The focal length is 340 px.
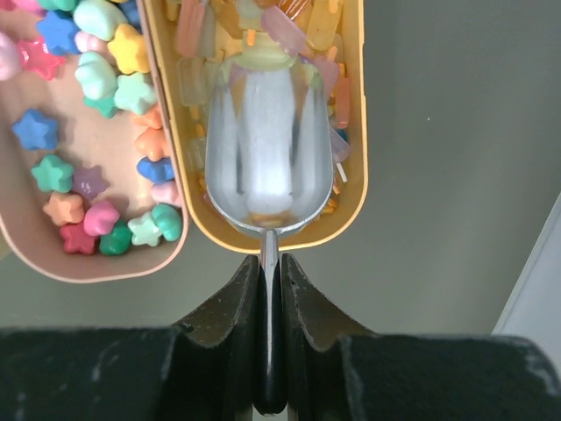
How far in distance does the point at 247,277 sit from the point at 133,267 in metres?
0.127

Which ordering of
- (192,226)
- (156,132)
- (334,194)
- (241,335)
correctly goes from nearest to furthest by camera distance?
(241,335), (156,132), (334,194), (192,226)

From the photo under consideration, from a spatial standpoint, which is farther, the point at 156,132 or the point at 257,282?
the point at 156,132

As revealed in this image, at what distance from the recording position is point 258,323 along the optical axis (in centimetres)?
10.1

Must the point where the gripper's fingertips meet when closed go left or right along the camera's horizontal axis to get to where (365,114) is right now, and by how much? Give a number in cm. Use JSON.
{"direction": "right", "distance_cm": 4.9}

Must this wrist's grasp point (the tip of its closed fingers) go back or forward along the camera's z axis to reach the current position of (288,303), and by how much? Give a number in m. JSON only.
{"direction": "back", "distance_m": 0.056}

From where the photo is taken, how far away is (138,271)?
20.5 cm

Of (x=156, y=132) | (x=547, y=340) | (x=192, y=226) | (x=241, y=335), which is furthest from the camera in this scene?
(x=547, y=340)

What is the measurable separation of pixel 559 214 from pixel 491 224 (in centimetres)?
5.7

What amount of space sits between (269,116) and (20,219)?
0.576ft

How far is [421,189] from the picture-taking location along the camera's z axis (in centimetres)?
24.8

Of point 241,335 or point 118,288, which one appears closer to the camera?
point 241,335

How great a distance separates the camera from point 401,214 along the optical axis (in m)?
0.254

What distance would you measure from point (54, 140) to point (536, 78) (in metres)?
0.310

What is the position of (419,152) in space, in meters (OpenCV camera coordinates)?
(0.097, -0.043, 0.238)

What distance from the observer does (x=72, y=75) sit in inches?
7.69

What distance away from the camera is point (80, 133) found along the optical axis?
0.683 ft

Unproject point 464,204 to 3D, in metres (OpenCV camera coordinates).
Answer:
(0.138, -0.006, 0.256)

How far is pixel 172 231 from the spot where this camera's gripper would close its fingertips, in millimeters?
87

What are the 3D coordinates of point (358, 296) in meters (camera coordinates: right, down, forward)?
(0.063, 0.067, 0.277)

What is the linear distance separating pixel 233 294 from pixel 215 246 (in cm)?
15.6

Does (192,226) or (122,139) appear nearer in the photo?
(122,139)

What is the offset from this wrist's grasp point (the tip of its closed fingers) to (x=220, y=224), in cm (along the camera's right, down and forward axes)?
(-3.3, -1.3, 6.0)

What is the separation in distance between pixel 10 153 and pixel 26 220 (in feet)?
0.128

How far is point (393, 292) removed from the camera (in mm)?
278

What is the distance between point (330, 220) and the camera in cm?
21.7

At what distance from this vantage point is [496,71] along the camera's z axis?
0.223m
